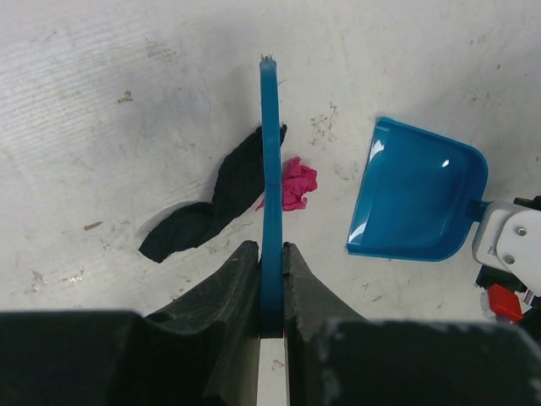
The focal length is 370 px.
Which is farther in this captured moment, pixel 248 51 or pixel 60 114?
pixel 248 51

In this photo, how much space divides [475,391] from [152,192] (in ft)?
0.870

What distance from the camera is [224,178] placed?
0.283 metres

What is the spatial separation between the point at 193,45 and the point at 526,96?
350 mm

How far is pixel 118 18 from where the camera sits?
0.236 metres

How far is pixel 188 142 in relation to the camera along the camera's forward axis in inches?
10.68

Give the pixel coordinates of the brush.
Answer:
(270, 169)

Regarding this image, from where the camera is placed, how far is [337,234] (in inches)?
13.39

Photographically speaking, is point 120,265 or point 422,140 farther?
point 422,140

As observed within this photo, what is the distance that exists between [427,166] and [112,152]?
28.0 centimetres

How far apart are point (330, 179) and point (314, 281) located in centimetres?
23.0

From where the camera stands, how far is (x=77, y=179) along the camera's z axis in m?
0.252

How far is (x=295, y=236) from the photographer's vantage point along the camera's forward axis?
1.064 ft

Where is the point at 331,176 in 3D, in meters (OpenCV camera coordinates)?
(0.054, -0.023, 0.321)

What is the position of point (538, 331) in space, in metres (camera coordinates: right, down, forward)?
(0.367, 0.176, 0.479)

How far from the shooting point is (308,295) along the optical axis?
0.088 meters

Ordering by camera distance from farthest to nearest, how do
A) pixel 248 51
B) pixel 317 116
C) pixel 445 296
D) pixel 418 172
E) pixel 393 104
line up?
1. pixel 445 296
2. pixel 418 172
3. pixel 393 104
4. pixel 317 116
5. pixel 248 51

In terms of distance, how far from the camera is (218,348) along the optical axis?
0.216 ft
